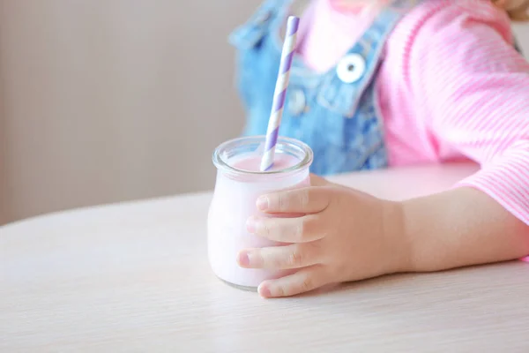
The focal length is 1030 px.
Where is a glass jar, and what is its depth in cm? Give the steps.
Pixel: (244, 199)
Edge pixels: (221, 279), (279, 138)
Size in the image = sqrt((279 - 221)^2 + (279 - 138)^2) = 152 px
Real size: about 9.9 cm
Depth = focal length * real size / size in the image = 1030 * 9.9 / 152 = 67.1 cm
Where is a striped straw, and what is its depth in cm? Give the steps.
Pixel: (280, 93)
Edge pixels: (264, 169), (294, 18)
Size in the image = sqrt((294 - 264)^2 + (169 - 18)^2) = 154 px
Real size: about 9.8 cm
Depth = focal length * real size / size in the image = 1030 * 9.8 / 154 = 65.5 cm
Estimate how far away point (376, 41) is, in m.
0.885
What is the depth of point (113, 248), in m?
0.725
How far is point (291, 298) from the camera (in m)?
0.659
